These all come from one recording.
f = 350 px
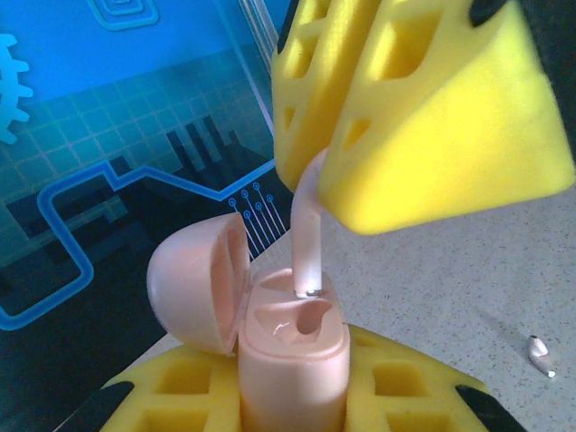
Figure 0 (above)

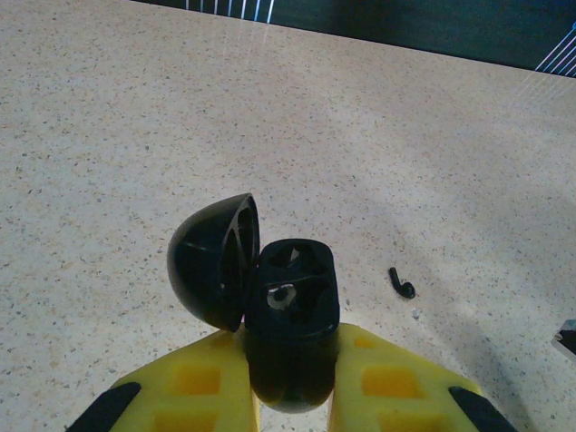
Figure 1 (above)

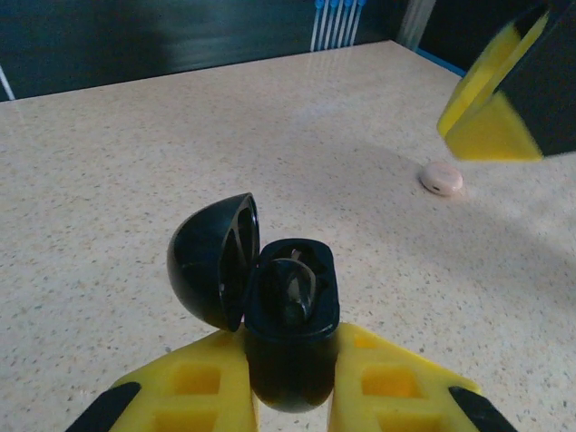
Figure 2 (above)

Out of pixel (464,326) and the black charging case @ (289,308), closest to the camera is the black charging case @ (289,308).
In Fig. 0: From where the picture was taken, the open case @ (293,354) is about 61 millimetres away.
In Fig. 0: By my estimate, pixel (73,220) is 519 millimetres from the camera.
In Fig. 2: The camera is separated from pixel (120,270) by 296 millimetres.
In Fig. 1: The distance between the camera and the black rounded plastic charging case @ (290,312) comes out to 76 millimetres.
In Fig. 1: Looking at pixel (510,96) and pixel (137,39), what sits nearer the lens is pixel (137,39).
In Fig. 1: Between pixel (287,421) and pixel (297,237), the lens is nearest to pixel (287,421).
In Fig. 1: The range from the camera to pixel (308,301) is 80 millimetres.
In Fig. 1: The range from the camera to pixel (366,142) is 417 millimetres.
